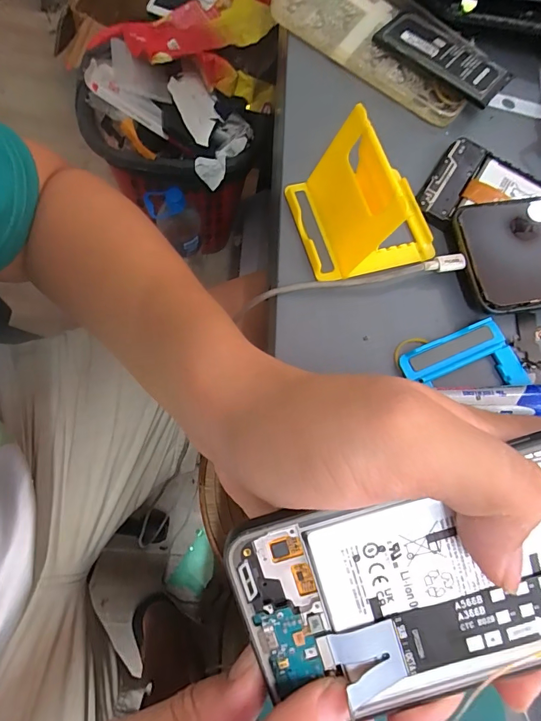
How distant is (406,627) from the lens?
0.132m

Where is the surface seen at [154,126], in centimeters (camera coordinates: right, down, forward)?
(-19.4, -39.2, 67.3)

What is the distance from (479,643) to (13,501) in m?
0.329

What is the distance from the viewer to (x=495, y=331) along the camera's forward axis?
24.3cm

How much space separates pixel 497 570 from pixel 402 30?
0.352m

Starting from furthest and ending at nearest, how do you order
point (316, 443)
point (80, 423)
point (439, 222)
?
point (80, 423) > point (439, 222) > point (316, 443)

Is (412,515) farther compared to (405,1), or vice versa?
(405,1)

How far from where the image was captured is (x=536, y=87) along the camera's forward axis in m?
0.319

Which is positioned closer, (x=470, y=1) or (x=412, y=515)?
(x=412, y=515)

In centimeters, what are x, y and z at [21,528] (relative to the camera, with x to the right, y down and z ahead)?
(-20.4, 13.8, 33.0)

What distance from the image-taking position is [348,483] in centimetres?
11.1

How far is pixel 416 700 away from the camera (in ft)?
0.446

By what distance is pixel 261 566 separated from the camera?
0.132m

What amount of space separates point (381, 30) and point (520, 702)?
1.277ft

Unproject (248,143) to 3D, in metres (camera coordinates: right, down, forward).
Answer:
(-0.039, -0.378, 0.703)

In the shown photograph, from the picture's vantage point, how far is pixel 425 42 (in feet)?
0.962

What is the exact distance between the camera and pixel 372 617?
0.131 metres

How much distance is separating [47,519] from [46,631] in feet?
0.321

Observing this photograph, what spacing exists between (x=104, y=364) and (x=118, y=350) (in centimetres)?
20.2

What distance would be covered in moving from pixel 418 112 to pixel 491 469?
0.283 metres

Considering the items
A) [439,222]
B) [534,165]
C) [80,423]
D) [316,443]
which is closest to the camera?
[316,443]

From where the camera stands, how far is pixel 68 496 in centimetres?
39.0

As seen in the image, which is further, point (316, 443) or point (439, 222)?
point (439, 222)
